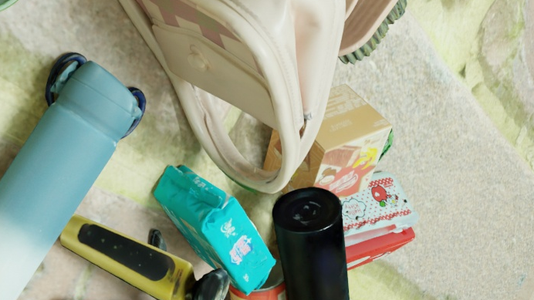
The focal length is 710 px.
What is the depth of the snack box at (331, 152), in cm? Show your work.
Edge pixels: (282, 191), (383, 117)
Actual size ≈ 13.2 cm
Apparent size = sqrt((383 - 282)^2 + (191 - 117)^2) = 125 px
Depth = focal length * actual size / apparent size = 710 * 13.2 / 125 = 75.0 cm
